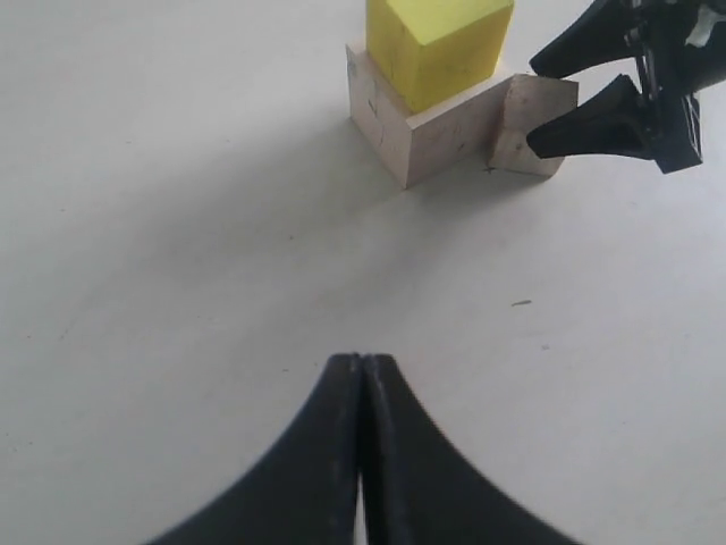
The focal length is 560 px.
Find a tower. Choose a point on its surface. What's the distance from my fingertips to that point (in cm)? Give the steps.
Where the fingertips would meet: at (368, 396), depth ≈ 12.0 cm
Tower: at (425, 81), depth ≈ 32.3 cm
Ahead = object depth - fingertip depth = 32.3 - 12.0 = 20.3 cm
Right of the fingertips ≈ 3.6 cm
Down from the fingertips ≈ -12.8 cm
Total distance = √(ahead² + right² + down²) = √(20.3² + 3.6² + (-12.8)²) = 24.3 cm
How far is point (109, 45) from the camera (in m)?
0.478
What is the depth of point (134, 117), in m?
0.448
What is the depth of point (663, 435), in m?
0.342
